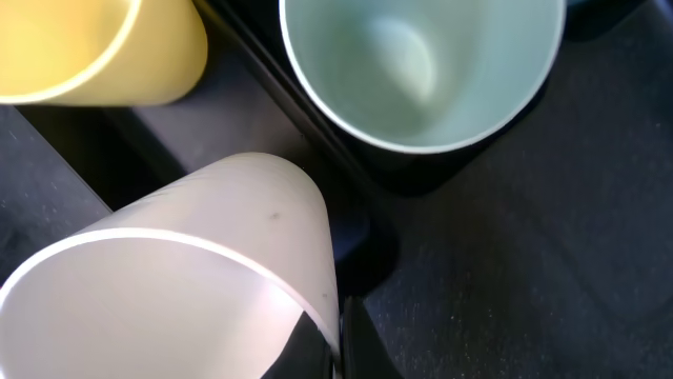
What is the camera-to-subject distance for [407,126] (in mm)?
163

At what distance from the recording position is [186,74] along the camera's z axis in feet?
0.497

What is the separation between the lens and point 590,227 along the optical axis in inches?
7.59

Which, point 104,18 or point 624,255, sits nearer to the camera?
point 104,18

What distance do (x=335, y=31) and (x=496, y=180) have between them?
0.375ft

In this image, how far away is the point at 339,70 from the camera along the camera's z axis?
0.162 meters

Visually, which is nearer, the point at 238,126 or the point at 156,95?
the point at 156,95

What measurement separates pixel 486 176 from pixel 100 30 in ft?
0.666

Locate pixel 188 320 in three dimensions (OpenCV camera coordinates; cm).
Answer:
(-4.8, 4.2, 11.3)

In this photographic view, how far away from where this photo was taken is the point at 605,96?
0.180m

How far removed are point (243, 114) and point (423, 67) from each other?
0.304ft

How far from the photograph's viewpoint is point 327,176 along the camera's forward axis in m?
0.182

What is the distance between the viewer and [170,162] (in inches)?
7.02

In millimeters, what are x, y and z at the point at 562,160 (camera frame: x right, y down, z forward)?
(124, -18, 186)

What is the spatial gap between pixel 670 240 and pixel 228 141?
0.828ft

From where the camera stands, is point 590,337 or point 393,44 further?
point 590,337

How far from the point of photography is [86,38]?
0.151m

